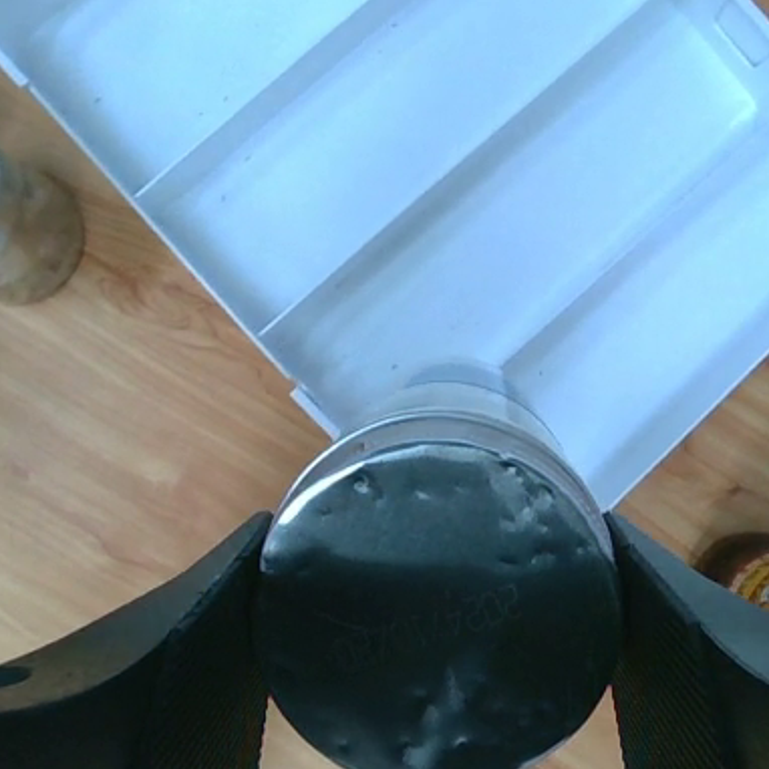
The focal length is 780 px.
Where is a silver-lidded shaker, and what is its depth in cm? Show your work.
Location: (435, 619)
Edge pixels: (332, 447), (538, 757)
Size in the image = √((538 - 332)² + (757 - 447)²) = 372 px
Real size ≈ 5.5 cm
Depth = focal length × real size / size in the image = 780 × 5.5 / 372 = 11.5 cm
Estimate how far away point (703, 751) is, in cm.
8.1
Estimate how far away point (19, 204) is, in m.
0.304
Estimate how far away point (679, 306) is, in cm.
38.7
